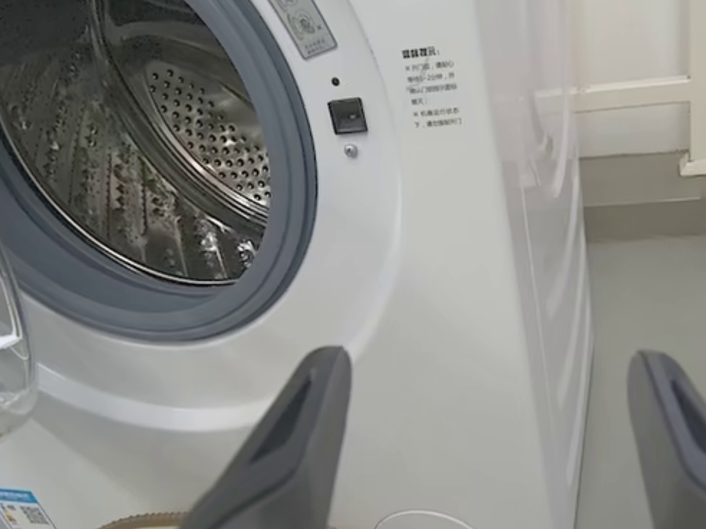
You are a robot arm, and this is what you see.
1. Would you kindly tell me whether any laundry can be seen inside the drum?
No, none is visible.
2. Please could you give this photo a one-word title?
Washer
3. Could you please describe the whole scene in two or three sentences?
A white front-loading appliance with a perforated metal drum stands open, with a grey rubber seal around its opening and some printed text on its front panel. Two dark grey gripper fingers reach in from the bottom of the view. To the right there is a grey floor beside a pale wall.
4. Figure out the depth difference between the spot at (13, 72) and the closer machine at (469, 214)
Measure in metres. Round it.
Approx. 0.22 m
